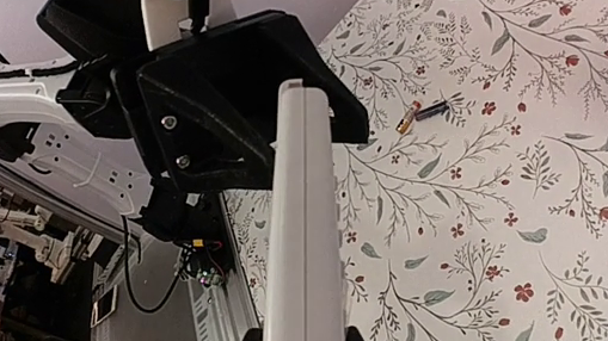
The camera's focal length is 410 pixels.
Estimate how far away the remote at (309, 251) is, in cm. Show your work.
Actual size ≈ 1.5 cm
Edge pixels: (269, 251), (338, 251)
Apparent size = 338 - 269 = 69 px
Depth = focal length · actual size / apparent size = 410 · 1.5 / 69 = 8.9 cm
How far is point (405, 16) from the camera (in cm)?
59.0
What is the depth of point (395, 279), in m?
0.383
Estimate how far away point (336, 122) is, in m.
0.168
